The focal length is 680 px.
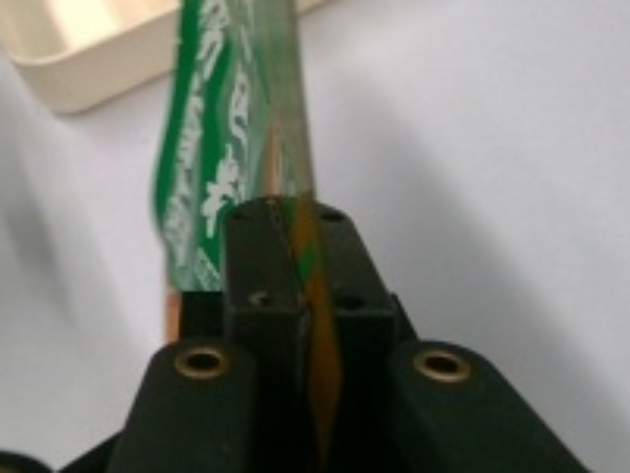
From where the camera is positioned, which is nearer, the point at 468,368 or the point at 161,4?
the point at 468,368

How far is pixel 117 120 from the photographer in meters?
0.348

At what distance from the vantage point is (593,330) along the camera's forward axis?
0.292m

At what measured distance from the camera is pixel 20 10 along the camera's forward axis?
1.229ft

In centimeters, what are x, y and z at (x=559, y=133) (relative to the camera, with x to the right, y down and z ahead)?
(11.4, -4.9, 34.0)

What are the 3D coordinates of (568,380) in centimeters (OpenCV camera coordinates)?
(9.6, 5.5, 28.2)

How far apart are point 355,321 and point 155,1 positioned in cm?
34.3

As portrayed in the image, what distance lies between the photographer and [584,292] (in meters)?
0.300

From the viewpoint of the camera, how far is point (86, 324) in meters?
0.293

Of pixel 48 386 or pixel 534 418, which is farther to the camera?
pixel 48 386

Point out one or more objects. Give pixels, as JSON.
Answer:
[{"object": "packet", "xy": [214, 61]}]

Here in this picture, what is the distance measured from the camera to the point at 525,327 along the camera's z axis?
0.961ft

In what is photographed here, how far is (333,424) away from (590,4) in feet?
1.197

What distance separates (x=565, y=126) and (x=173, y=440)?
1.044 feet

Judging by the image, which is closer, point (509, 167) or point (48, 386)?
point (48, 386)

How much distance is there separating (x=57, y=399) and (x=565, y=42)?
11.95 inches

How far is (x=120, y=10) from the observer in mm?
383

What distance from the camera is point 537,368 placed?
0.285m
